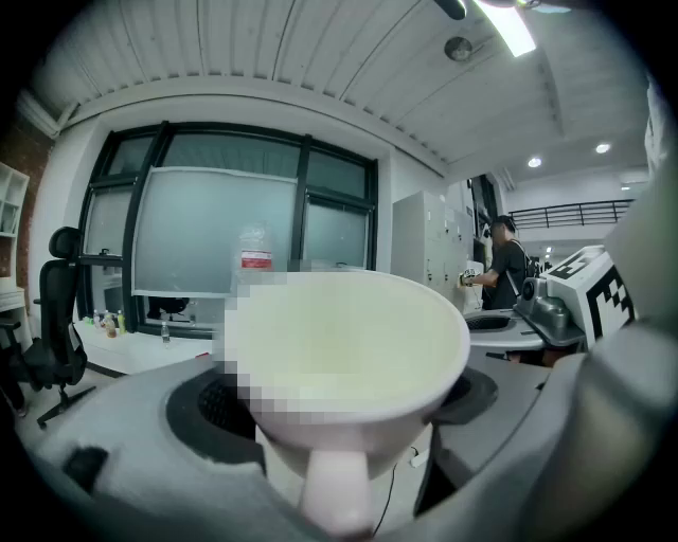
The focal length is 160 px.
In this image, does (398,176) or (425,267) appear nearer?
(425,267)

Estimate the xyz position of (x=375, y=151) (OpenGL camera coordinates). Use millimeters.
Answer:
(430, 1447, -1654)

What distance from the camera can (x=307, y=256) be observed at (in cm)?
156.1

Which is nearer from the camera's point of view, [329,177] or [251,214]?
[251,214]

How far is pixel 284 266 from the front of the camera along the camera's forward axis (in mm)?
1475

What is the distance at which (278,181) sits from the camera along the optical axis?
1.406 m

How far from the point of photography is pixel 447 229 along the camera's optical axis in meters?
1.369

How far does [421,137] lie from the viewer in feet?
5.189

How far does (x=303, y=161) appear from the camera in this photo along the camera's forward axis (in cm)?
143.9

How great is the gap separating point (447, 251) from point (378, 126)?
156.5 cm

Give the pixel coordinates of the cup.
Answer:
[350, 339]

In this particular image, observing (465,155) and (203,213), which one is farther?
(465,155)

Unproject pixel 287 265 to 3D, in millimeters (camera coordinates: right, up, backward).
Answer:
(-501, 57, -1488)

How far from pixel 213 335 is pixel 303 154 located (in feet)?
6.498

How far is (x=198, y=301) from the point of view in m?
1.176

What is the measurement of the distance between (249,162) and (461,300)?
2686 mm

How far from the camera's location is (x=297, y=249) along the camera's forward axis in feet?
4.752

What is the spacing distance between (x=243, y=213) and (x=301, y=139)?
105.1 cm
